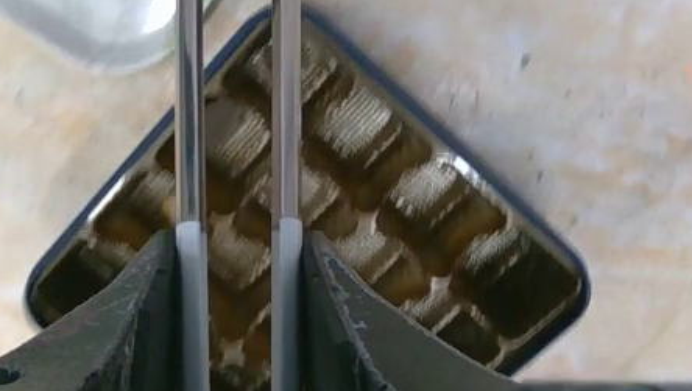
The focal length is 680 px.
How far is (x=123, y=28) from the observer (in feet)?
0.99

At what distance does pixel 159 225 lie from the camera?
0.29 metres

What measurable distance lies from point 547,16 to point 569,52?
0.02m

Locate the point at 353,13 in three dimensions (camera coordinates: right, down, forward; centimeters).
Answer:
(0.3, -8.4, 30.9)

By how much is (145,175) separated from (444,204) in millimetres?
126

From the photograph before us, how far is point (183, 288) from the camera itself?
124mm

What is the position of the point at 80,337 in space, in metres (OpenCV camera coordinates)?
(-0.034, 0.018, 0.085)

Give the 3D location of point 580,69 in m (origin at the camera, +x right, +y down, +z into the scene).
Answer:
(0.107, -0.059, 0.322)

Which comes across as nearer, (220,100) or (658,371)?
(220,100)

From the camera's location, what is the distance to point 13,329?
0.35 m

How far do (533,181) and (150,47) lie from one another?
194mm

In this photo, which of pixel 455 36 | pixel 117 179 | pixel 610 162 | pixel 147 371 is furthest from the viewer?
pixel 610 162

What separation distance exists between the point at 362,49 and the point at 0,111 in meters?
0.18

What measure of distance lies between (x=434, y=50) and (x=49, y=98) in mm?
187

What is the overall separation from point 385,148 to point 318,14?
71mm

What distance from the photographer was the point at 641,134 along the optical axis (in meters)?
0.33

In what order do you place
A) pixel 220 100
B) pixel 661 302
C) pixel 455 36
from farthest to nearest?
pixel 661 302
pixel 455 36
pixel 220 100

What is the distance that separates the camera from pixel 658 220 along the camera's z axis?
34.8 centimetres

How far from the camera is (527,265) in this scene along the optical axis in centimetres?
30.1

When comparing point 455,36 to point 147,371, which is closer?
point 147,371

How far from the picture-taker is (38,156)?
32.3 cm

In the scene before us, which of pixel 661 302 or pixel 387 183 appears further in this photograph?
pixel 661 302

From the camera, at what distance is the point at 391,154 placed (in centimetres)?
28.6
